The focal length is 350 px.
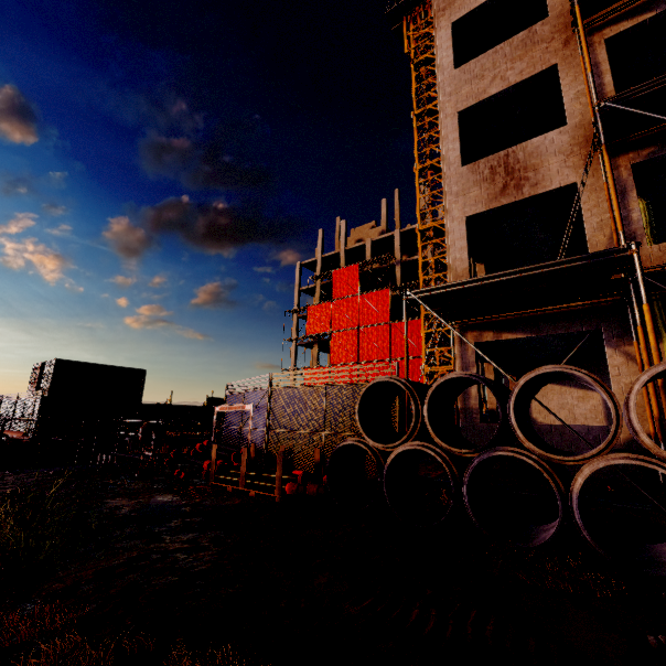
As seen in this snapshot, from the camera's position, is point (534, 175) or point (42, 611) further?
point (534, 175)

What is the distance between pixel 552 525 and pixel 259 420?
748 cm

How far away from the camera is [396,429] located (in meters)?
7.35

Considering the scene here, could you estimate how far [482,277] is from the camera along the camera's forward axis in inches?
273

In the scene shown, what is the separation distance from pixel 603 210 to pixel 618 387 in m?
4.38

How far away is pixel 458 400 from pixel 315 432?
4.29 metres

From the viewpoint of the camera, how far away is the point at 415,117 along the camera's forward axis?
2714 centimetres

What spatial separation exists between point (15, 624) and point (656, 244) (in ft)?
39.0

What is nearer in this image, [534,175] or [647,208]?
[647,208]

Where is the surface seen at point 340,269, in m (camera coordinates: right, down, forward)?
(0.87, -7.76, 43.39)

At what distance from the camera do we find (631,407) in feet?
13.4

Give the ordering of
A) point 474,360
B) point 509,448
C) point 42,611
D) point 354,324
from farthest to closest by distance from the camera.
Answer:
1. point 354,324
2. point 474,360
3. point 509,448
4. point 42,611

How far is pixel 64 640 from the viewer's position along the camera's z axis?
99.5 inches

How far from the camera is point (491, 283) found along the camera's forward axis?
24.1 feet

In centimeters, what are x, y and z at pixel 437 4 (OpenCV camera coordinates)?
(400, -1259, 1346)

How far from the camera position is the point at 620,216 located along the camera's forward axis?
6.99m

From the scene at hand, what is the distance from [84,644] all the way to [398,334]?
115 ft

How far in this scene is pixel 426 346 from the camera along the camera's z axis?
22701mm

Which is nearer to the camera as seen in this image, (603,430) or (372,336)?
(603,430)

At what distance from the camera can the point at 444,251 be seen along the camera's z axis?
1497 inches

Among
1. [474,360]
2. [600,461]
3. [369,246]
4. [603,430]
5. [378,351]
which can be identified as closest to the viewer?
[600,461]

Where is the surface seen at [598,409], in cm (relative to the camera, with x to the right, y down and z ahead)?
(1077, 313, 1425)

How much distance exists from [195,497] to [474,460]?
5122mm
